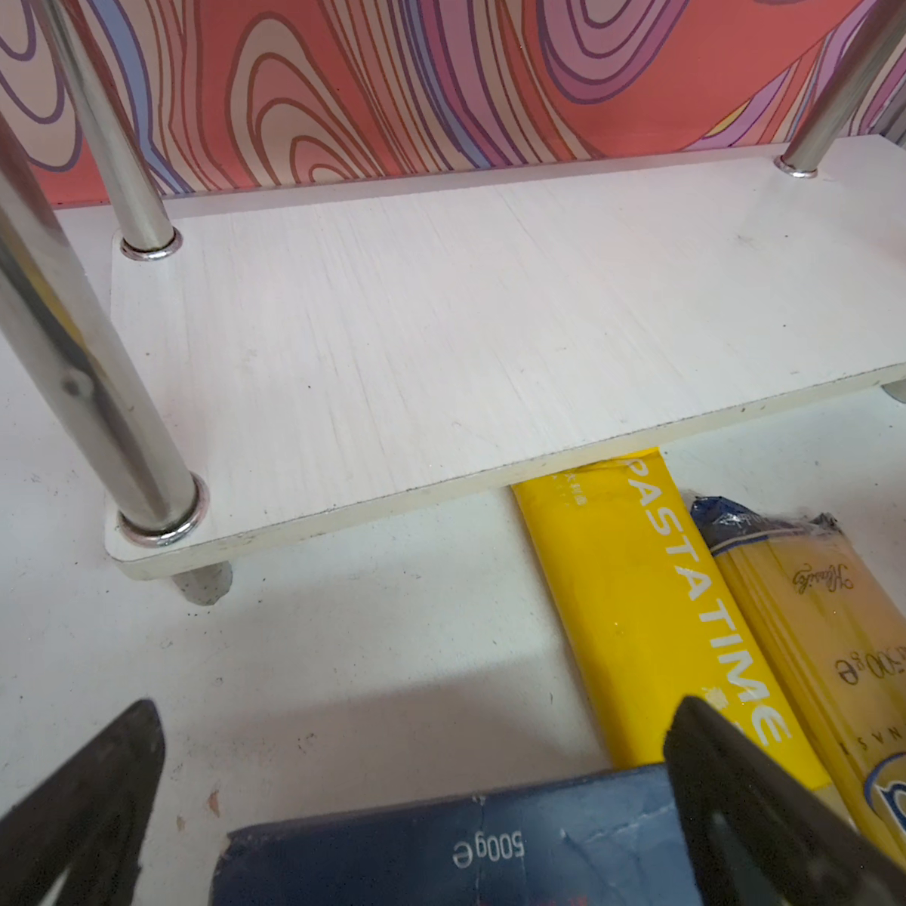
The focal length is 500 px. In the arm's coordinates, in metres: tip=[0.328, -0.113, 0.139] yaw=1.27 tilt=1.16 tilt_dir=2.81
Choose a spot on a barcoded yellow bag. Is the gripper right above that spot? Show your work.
Barcoded yellow bag: at (661, 643)
Going straight down, the gripper lands at: (378, 812)
Offset right in the picture ≈ 0.114 m
Offset up in the picture ≈ 0.051 m
Picture right, in the arm's axes = (cos(yaw), sin(yaw)) = (cos(1.27), sin(1.27)) = (0.296, 0.955)
Picture up, in the arm's axes = (-sin(yaw), cos(yaw)) = (-0.955, 0.296)
Move = offset right × picture right + offset up × picture up = 0.114 × (0.296, 0.955) + 0.051 × (-0.955, 0.296) = (-0.015, 0.124) m
Goal = tip + move = (0.328, -0.113) + (-0.015, 0.124) = (0.313, 0.011) m
Length of the move = √((-0.015)² + 0.124²) = 0.125 m
Lined up (within 0.02 m)? 0.125 ≥ 0.02, so no
